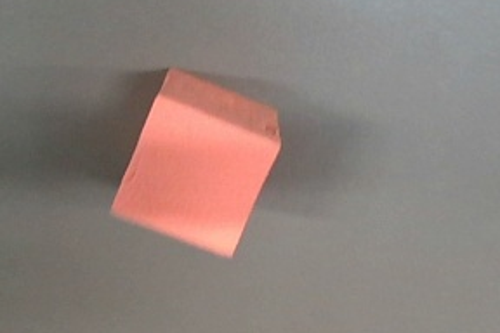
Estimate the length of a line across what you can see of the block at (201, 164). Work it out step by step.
Physical size ~ 5.9 cm
Edge pixels: (139, 139), (261, 188)
Size in the image = sqrt((261 - 139)**2 + (188 - 139)**2) = 131 px
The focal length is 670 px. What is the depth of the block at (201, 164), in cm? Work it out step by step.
Distance = focal length * physical size / size in the image = 670 * 5.9 / 131 = 30.2 cm
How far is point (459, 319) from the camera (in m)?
0.408
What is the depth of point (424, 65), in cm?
35.4
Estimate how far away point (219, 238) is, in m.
0.316
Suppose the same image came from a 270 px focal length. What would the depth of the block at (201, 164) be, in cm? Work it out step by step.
Distance = focal length * physical size / size in the image = 270 * 5.9 / 131 = 12.2 cm
